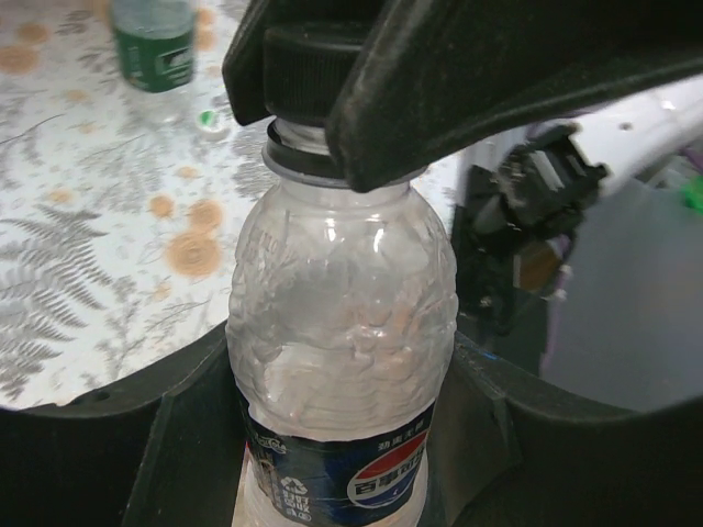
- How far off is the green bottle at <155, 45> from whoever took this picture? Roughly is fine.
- The camera is 0.34 m from the green bottle at <155, 45>.
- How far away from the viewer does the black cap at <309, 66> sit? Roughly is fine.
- About 0.07 m.
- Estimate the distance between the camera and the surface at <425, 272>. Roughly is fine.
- It's about 0.09 m away.
